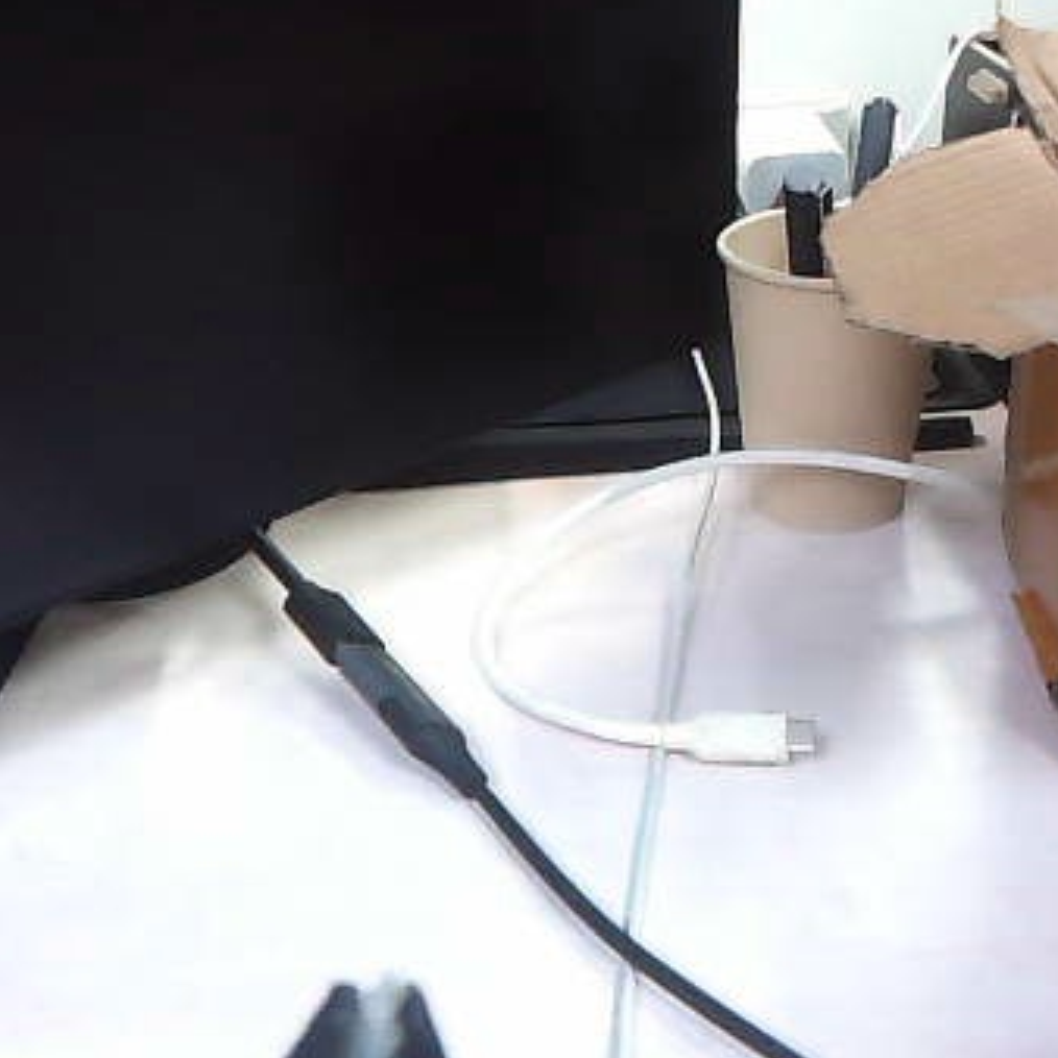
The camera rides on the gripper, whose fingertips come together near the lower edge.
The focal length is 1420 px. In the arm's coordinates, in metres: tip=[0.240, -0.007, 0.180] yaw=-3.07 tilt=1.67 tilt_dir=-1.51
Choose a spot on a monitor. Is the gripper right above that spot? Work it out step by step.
Monitor: pixel (92, 148)
Where the gripper would land: below the picture
Offset right in the picture ≈ -0.092 m
Offset up in the picture ≈ 0.265 m
Picture right, in the arm's axes = (cos(yaw), sin(yaw)) = (cos(-3.07), sin(-3.07)) = (-0.997, -0.072)
Picture up, in the arm's axes = (-sin(yaw), cos(yaw)) = (0.072, -0.997)
Move = offset right × picture right + offset up × picture up = -0.092 × (-0.997, -0.072) + 0.265 × (0.072, -0.997) = (0.111, -0.258) m
Target = tip + move = (0.240, -0.007) + (0.111, -0.258) = (0.351, -0.265) m
Length of the move = √(0.111² + (-0.258)²) = 0.281 m
Lined up (within 0.02 m)? 0.281 ≥ 0.02, so no
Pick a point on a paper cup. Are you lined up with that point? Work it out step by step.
Paper cup: pixel (824, 380)
Where the gripper would land: below the picture
Offset right in the picture ≈ 0.101 m
Offset up in the picture ≈ 0.355 m
Picture right, in the arm's axes = (cos(yaw), sin(yaw)) = (cos(-3.07), sin(-3.07)) = (-0.997, -0.072)
Picture up, in the arm's axes = (-sin(yaw), cos(yaw)) = (0.072, -0.997)
Move = offset right × picture right + offset up × picture up = 0.101 × (-0.997, -0.072) + 0.355 × (0.072, -0.997) = (-0.075, -0.361) m
Target = tip + move = (0.240, -0.007) + (-0.075, -0.361) = (0.165, -0.368) m
Length of the move = √((-0.075)² + (-0.361)²) = 0.369 m
Lined up (within 0.02 m)? 0.369 ≥ 0.02, so no
